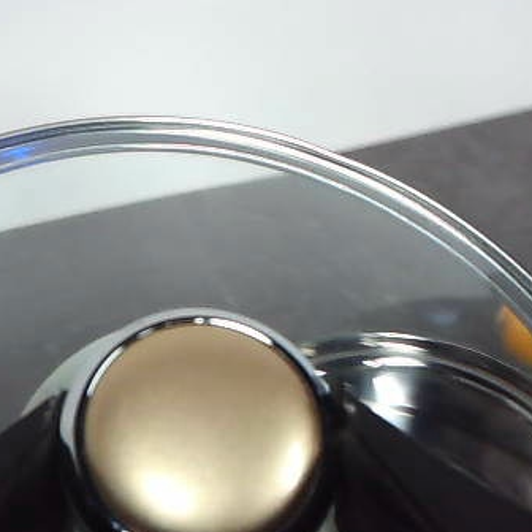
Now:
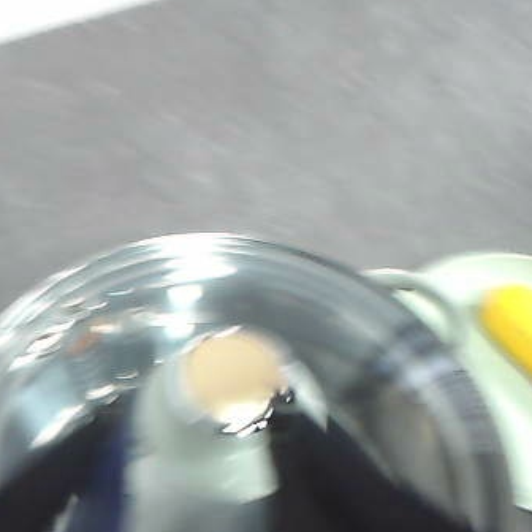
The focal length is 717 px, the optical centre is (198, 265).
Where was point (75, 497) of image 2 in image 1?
on the gripper
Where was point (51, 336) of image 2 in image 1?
hidden
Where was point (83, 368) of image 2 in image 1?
hidden
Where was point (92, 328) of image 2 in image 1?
hidden
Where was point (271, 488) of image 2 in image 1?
on the gripper
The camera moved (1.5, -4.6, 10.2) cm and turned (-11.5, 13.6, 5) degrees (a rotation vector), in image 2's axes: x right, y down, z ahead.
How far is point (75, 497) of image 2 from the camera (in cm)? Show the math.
In image 1: it moves with the camera, so can't triangulate
Estimated depth ≈ 9.1 cm
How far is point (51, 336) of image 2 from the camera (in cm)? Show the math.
In image 1: hidden, so can't triangulate
Estimated depth ≈ 35.6 cm
